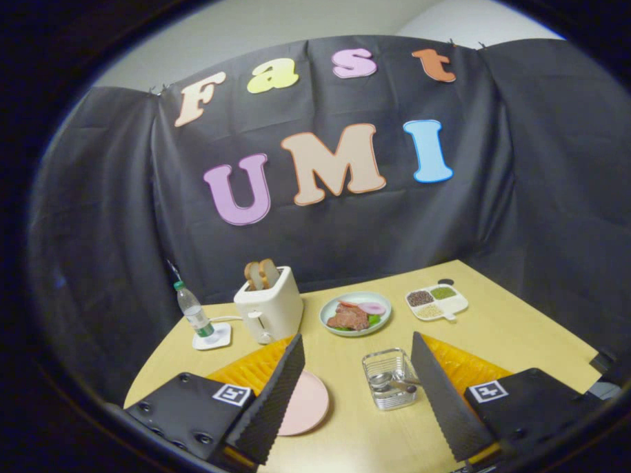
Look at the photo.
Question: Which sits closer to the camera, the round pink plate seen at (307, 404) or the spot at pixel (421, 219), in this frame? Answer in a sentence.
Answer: Checking the round pink plate seen at (307, 404) against the spot at pixel (421, 219), the one with less depth is the round pink plate seen at (307, 404).

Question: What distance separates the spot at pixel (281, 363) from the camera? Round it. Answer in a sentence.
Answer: Along the camera's viewing axis, the spot at pixel (281, 363) is 10 centimeters out.

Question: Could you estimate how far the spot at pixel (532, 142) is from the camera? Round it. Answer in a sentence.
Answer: From where the picture was taken, the spot at pixel (532, 142) is about 50 centimeters away.

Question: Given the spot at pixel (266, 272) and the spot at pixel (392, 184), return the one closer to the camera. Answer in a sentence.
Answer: Looking at the spot at pixel (266, 272) and the spot at pixel (392, 184), the camera sits closer to the spot at pixel (266, 272).

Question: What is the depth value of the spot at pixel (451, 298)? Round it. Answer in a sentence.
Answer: From where the picture was taken, the spot at pixel (451, 298) is about 54 centimeters away.

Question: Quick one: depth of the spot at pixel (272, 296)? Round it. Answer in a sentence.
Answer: The spot at pixel (272, 296) lies at roughly 52 centimeters from the camera.

